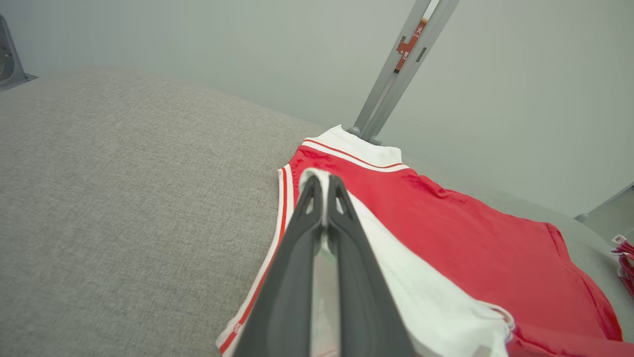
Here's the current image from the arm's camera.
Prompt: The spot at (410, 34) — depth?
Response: 559 millimetres

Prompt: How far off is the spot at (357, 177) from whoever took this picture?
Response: 293 millimetres

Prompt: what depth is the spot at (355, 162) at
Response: 313 millimetres

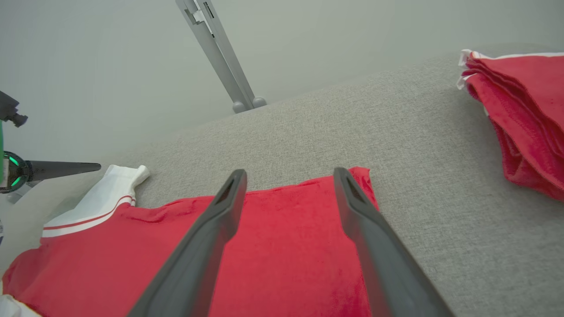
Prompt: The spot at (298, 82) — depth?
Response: 634 millimetres

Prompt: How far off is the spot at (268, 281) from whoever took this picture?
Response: 155 millimetres

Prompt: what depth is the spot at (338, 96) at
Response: 313 millimetres

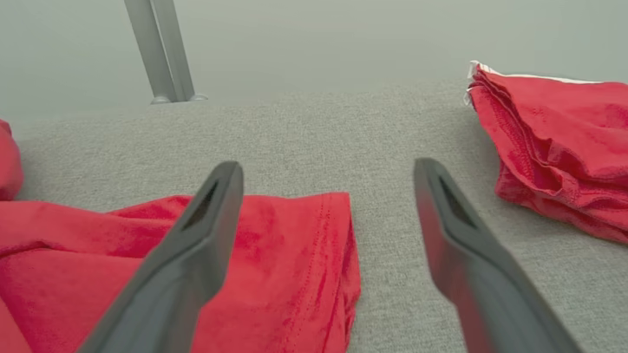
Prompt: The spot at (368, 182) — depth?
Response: 303 millimetres

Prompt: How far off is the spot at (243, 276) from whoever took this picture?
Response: 220 millimetres

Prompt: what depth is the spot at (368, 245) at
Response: 256 millimetres

